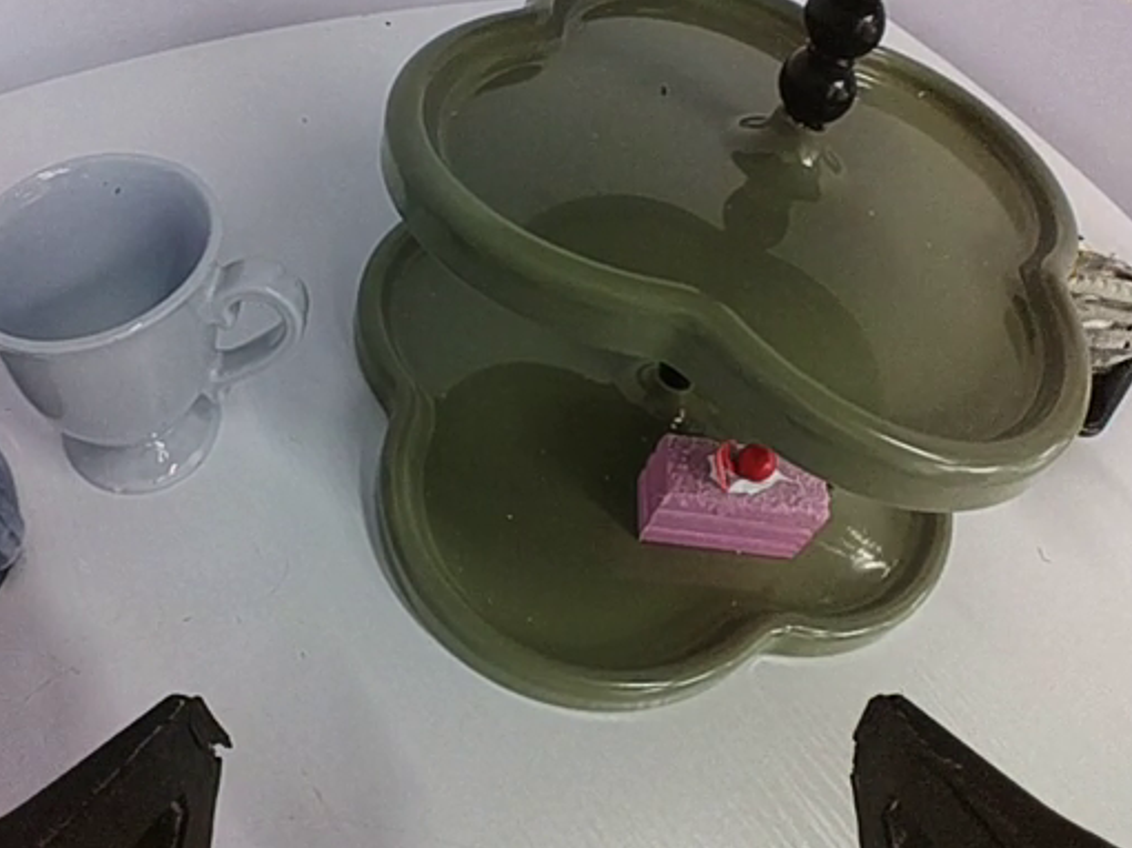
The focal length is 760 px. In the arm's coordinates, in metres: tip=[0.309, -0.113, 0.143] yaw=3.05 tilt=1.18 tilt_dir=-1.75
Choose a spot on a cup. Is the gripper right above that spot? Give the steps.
Cup: pixel (89, 278)
Spot straight below the gripper: (446, 838)
Offset right in the picture: about -0.147 m
Offset up in the picture: about 0.155 m
Picture right, in the arm's axes = (cos(yaw), sin(yaw)) = (cos(3.05), sin(3.05)) = (-0.996, 0.091)
Picture up, in the arm's axes = (-sin(yaw), cos(yaw)) = (-0.091, -0.996)
Move = offset right * picture right + offset up * picture up = -0.147 * (-0.996, 0.091) + 0.155 * (-0.091, -0.996) = (0.132, -0.168) m
Goal = tip + move = (0.309, -0.113) + (0.132, -0.168) = (0.441, -0.281) m
Length of the move = sqrt(0.132^2 + (-0.168)^2) = 0.214 m
Lined up (within 0.02 m)? 0.214 >= 0.02, so no
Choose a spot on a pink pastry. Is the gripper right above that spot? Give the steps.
Pink pastry: pixel (722, 496)
Spot straight below the gripper: (446, 838)
Offset right in the picture: about 0.087 m
Offset up in the picture: about 0.112 m
Picture right, in the arm's axes = (cos(yaw), sin(yaw)) = (cos(3.05), sin(3.05)) = (-0.996, 0.091)
Picture up, in the arm's axes = (-sin(yaw), cos(yaw)) = (-0.091, -0.996)
Move = offset right * picture right + offset up * picture up = 0.087 * (-0.996, 0.091) + 0.112 * (-0.091, -0.996) = (-0.097, -0.104) m
Goal = tip + move = (0.309, -0.113) + (-0.097, -0.104) = (0.212, -0.217) m
Length of the move = sqrt((-0.097)^2 + (-0.104)^2) = 0.142 m
Lined up (within 0.02 m)? 0.142 >= 0.02, so no
